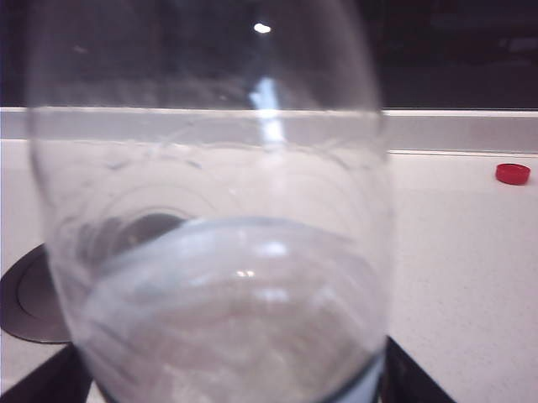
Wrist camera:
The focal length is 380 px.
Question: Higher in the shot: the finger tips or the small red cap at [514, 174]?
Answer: the small red cap at [514, 174]

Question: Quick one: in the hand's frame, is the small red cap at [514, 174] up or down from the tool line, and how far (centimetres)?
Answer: 11.5 cm down

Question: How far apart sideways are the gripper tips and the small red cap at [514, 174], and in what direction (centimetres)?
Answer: 26.8 cm to the right

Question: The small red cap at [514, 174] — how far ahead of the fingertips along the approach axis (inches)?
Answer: 12.6 in

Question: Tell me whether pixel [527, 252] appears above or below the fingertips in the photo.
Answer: above

